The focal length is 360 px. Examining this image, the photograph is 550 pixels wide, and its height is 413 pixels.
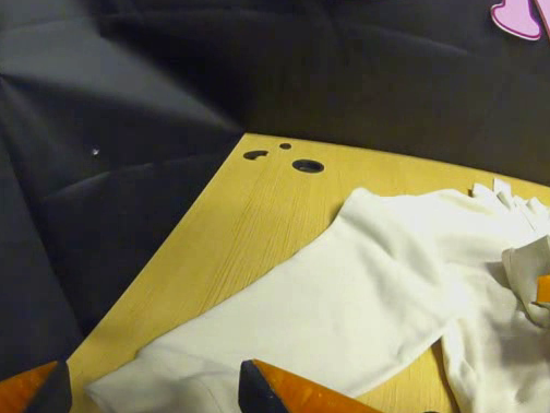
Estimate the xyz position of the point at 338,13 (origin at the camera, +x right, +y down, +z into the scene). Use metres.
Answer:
(0.133, -0.343, 0.486)

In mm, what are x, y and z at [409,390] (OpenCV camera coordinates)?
(128, 163, 240)

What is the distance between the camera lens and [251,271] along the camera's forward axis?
0.358 metres

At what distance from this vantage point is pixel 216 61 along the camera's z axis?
56.6 centimetres

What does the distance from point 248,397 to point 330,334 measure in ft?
0.563

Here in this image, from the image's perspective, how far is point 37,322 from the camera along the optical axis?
19.77 inches

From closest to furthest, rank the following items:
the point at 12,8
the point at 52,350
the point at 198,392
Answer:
the point at 198,392 < the point at 12,8 < the point at 52,350

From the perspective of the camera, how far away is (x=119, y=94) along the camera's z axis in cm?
54.1

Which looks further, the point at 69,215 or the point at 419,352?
the point at 69,215

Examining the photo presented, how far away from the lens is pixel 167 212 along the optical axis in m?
0.654

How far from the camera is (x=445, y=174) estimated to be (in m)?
0.631

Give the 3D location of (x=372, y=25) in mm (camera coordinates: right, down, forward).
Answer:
(189, -323, 493)

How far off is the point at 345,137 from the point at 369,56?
190mm

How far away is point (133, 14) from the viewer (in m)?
0.491

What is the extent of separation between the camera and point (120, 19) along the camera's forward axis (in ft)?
1.617

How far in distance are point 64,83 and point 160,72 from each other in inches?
6.93

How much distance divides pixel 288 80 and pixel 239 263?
0.394m

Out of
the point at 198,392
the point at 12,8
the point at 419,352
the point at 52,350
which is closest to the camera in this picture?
the point at 198,392

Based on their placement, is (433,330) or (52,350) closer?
(433,330)

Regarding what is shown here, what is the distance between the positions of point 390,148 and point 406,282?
1.318ft

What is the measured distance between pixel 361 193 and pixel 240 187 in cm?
17.9

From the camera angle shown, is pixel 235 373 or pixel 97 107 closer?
pixel 235 373

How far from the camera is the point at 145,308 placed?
11.43 inches
